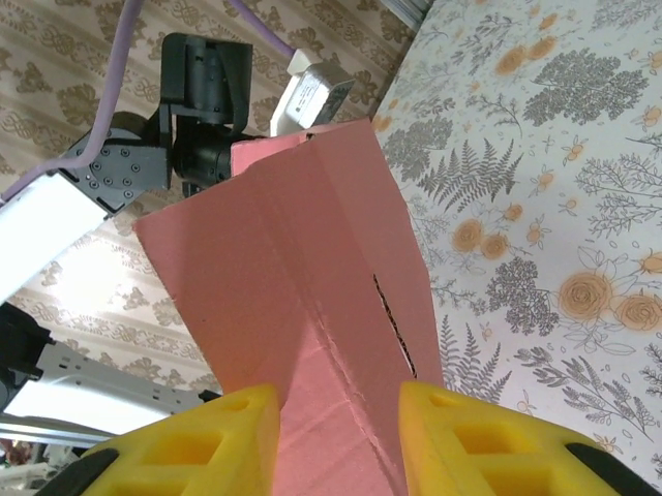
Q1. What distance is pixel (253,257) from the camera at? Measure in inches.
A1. 3.6

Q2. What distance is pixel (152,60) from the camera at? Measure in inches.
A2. 25.8

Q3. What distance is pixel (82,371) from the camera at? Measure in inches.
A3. 16.6

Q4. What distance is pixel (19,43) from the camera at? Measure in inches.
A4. 23.0

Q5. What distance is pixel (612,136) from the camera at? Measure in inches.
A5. 14.1

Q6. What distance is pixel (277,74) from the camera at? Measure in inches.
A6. 29.1

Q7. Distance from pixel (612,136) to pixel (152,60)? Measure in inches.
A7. 25.8

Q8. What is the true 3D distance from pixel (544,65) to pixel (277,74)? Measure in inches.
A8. 18.1

